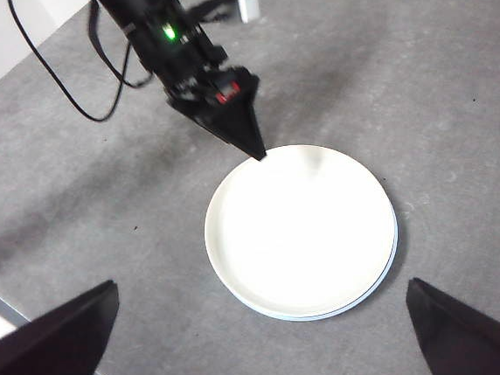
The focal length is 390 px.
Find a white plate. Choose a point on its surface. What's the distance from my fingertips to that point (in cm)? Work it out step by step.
Where the fingertips would meet: at (265, 291), depth ≈ 12.3 cm
White plate: at (301, 224), depth ≈ 45.1 cm
Forward = object depth - fingertip depth = 45.1 - 12.3 = 32.8 cm
Right of the fingertips ≈ 4.4 cm
Down from the fingertips ≈ 0.1 cm
Total distance = √(forward² + right² + down²) = √(32.8² + 4.4² + 0.1²) = 33.1 cm
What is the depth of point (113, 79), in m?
0.677
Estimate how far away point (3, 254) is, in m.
0.516
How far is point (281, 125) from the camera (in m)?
0.545
